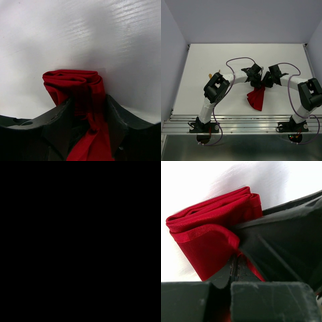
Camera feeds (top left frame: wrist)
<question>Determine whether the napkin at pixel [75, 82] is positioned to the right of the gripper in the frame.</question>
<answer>No</answer>
